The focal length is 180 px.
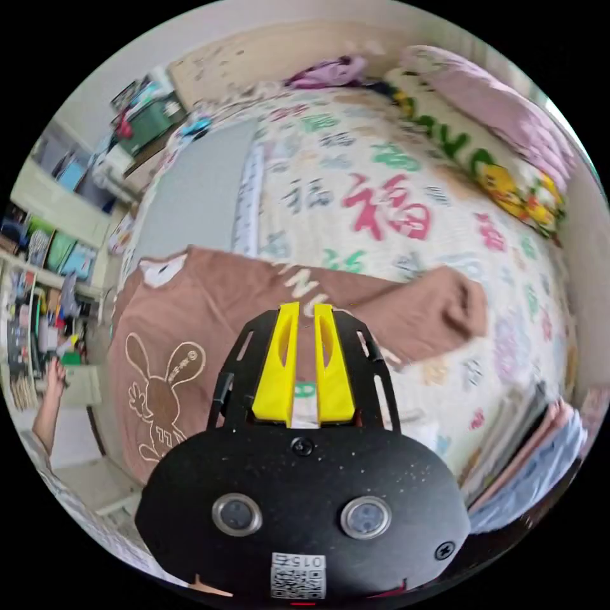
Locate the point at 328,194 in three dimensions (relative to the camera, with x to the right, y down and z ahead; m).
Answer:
(0.071, -0.364, 0.490)

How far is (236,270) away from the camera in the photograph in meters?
0.48

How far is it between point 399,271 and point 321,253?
205mm

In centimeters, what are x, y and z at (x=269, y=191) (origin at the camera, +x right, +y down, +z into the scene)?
(-12.4, -40.6, 52.6)

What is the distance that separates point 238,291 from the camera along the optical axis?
0.47 meters

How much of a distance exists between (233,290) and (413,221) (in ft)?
1.83

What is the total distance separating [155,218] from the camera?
0.64 m

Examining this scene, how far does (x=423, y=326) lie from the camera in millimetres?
367

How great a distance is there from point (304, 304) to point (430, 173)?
692 millimetres

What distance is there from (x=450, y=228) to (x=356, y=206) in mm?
306

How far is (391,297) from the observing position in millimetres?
384

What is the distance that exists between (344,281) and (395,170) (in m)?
0.49

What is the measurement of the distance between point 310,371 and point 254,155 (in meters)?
0.87

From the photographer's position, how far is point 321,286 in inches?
16.92

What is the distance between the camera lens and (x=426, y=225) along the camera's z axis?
0.42 metres

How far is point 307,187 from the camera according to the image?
1.666ft

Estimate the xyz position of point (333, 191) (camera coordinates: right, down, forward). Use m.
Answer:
(0.087, -0.376, 0.490)

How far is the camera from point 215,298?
0.48m
